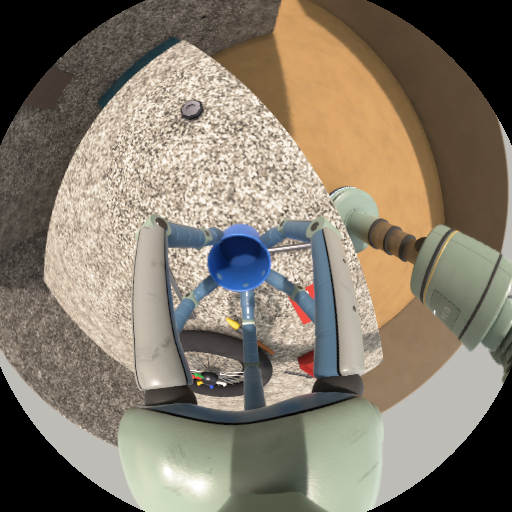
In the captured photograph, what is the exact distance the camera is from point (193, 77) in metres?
0.196

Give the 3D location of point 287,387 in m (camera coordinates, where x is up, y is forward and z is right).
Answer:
(-0.676, 0.668, 0.162)

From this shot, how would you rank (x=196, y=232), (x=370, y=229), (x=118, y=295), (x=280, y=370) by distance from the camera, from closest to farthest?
(x=196, y=232)
(x=118, y=295)
(x=280, y=370)
(x=370, y=229)

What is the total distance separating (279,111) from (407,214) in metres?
1.499

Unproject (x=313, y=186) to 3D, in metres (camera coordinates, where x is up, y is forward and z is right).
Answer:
(0.145, 0.315, 0.120)

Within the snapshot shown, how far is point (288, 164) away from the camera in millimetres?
296

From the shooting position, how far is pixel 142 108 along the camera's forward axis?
21.1 centimetres

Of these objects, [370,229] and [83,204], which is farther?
[370,229]

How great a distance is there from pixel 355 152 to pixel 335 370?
1.433m

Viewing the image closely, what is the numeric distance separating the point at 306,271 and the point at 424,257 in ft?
1.315

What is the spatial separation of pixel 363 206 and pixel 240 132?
913 mm

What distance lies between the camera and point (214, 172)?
295mm

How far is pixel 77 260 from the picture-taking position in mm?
340

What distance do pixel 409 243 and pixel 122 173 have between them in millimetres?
953

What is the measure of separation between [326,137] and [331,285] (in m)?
1.301

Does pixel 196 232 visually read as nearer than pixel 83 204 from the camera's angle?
Yes

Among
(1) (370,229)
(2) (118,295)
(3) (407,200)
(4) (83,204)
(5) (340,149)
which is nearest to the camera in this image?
(4) (83,204)

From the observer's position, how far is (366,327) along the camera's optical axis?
0.515m

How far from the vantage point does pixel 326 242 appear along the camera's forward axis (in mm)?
66

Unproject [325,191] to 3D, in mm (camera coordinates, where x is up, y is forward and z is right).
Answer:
(138, 320, 148)

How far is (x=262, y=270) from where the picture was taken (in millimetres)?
175

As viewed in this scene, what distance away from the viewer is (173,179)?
292mm

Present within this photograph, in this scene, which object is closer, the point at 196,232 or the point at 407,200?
the point at 196,232
